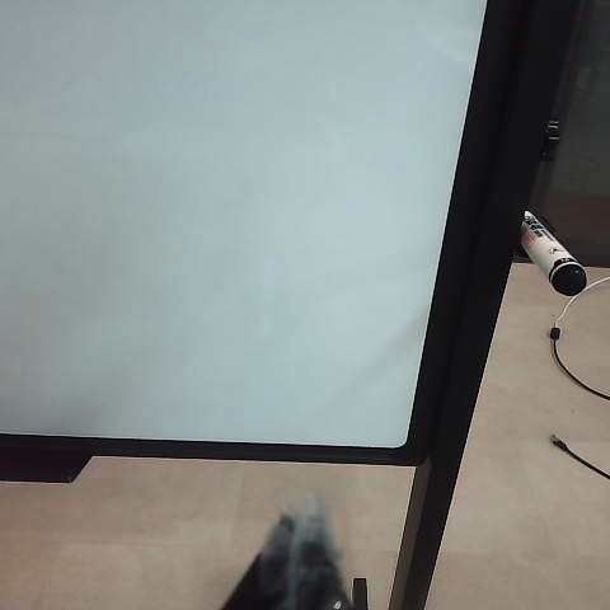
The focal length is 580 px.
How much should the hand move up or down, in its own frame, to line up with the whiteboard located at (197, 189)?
down by 2.3 cm
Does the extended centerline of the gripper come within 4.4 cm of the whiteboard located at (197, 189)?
nope
